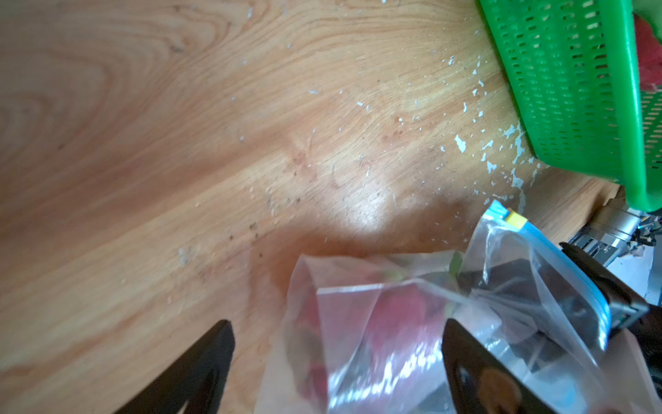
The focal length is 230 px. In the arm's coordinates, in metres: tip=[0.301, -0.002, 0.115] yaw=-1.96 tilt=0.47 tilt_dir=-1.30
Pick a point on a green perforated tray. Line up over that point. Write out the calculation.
Green perforated tray: pixel (566, 46)
Where the gripper would land: (289, 243)
Gap right in the picture ≈ 0.202 m
Gap up in the picture ≈ 0.139 m
Picture right, in the arm's axes = (cos(yaw), sin(yaw)) = (cos(-1.96), sin(-1.96)) = (-0.379, -0.925)
Picture up, in the arm's axes = (-sin(yaw), cos(yaw)) = (0.925, -0.379)
Move = gap right * picture right + gap up * picture up = 0.202 * (-0.379, -0.925) + 0.139 * (0.925, -0.379) = (0.052, -0.240) m
New position = tip + move = (0.301, -0.002) + (0.052, -0.240) = (0.353, -0.242) m
Distance to move = sqrt(0.052^2 + (-0.240)^2) = 0.246 m
Lined up already (within 0.02 m)? 0.246 >= 0.02, so no
